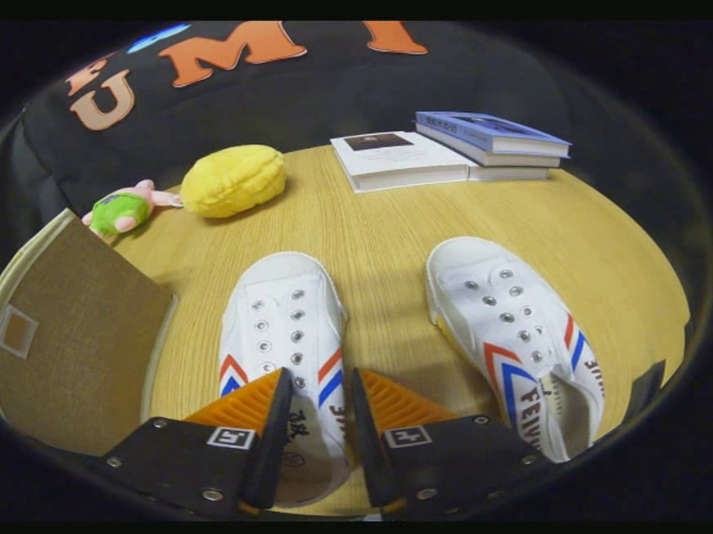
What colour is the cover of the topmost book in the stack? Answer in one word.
Blue

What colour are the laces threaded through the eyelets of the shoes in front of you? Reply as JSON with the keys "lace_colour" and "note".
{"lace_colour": null, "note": "The shoes have no laces; their eyelets are empty."}

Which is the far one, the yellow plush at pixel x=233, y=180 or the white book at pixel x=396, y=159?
the white book

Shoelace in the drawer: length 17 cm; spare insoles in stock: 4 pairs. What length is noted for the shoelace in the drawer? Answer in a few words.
17 cm long

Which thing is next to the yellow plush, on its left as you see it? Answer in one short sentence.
A small pink and green toy is next to the yellow plush.

